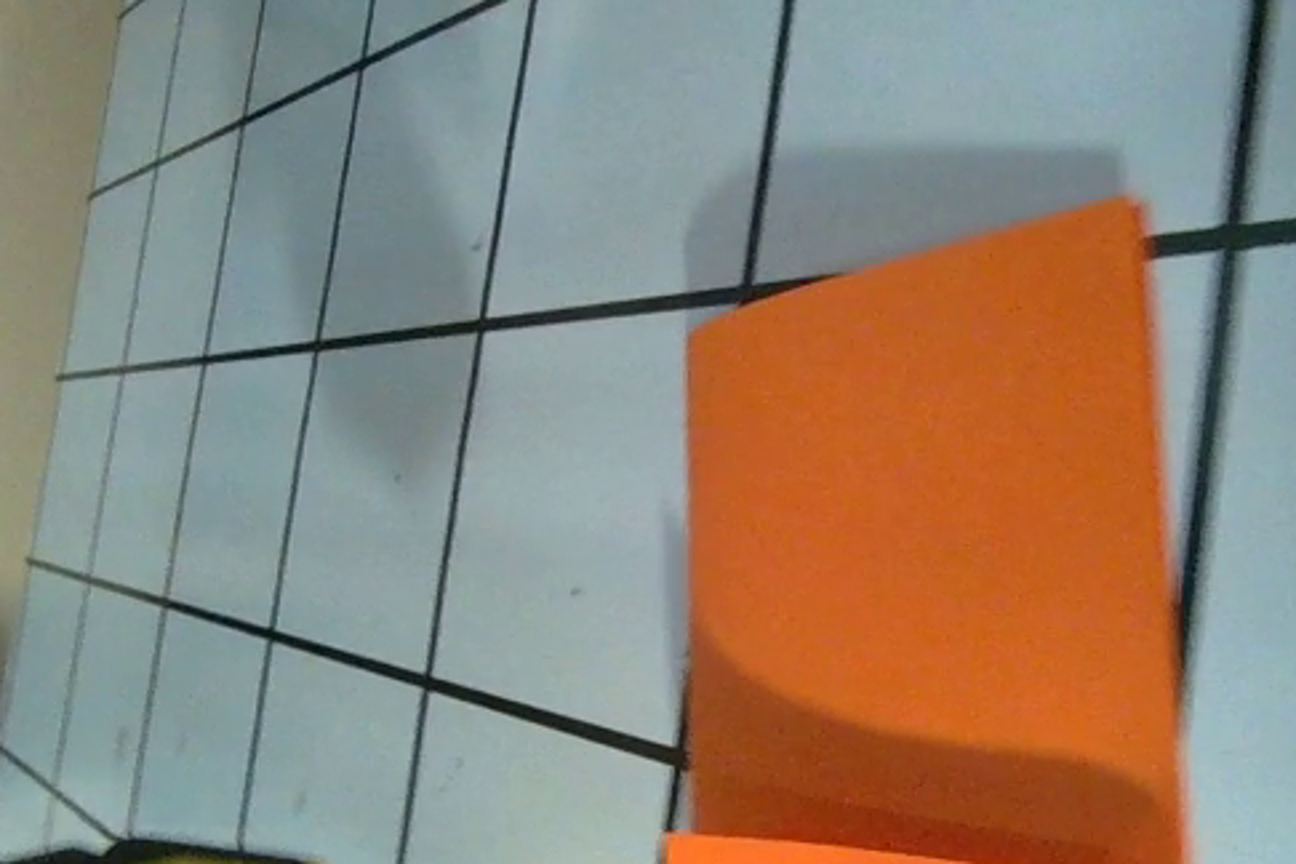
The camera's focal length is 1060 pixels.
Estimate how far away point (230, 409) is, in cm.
40.4
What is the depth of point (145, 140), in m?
0.517
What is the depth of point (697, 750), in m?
0.219
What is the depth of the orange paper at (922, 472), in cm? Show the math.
True size ≈ 10.8 cm
Edges: (913, 258), (939, 854)
Size in pixels = √((939 - 913)² + (854 - 258)²) = 597 px
Distance = focal length · true size / size in pixels = 1060 · 10.8 / 597 = 19.2 cm
